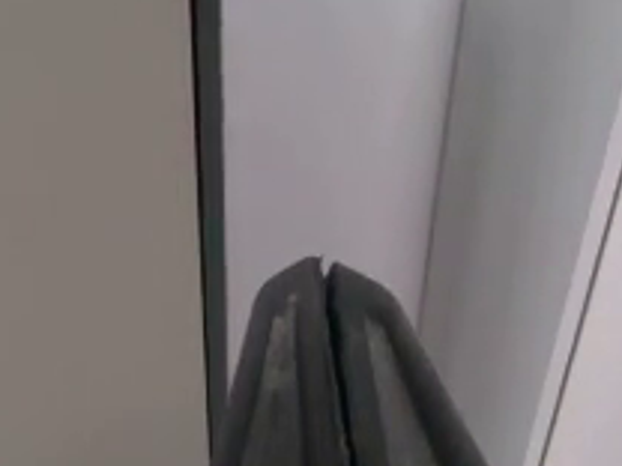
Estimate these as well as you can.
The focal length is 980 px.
At what distance from the camera does point 148,153 appear? (Unit: centimeters)
Answer:
The z-distance from the camera to point 148,153 is 36.3 cm.
How far away from the viewer does point 174,243 sit? (Unit: centimeters)
Answer:
Measured from the camera, point 174,243 is 38.7 cm away.
Is point 154,443 nearer the camera than point 168,1 is?
Answer:
No.
How far into the scene is point 10,255, counting from the camera? (Unit: centimeters)
Answer:
From the viewpoint of this photo, point 10,255 is 38.3 cm away.
Depth reading at point 10,165? (Unit: centimeters)
Answer:
Seen from the camera, point 10,165 lies at a depth of 36.1 cm.
I want to know how far point 557,183 is from the camera. (Unit: centimeters)
Answer:
From the viewpoint of this photo, point 557,183 is 43.9 cm away.
